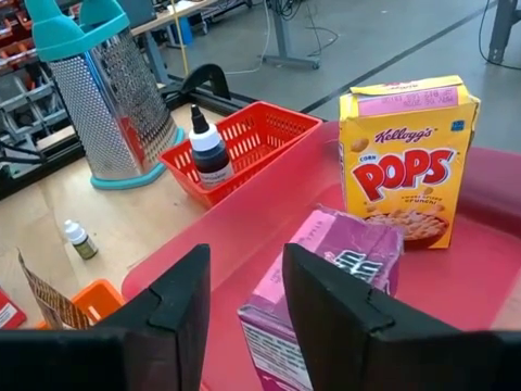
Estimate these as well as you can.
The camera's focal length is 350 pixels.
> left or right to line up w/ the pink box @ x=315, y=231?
right
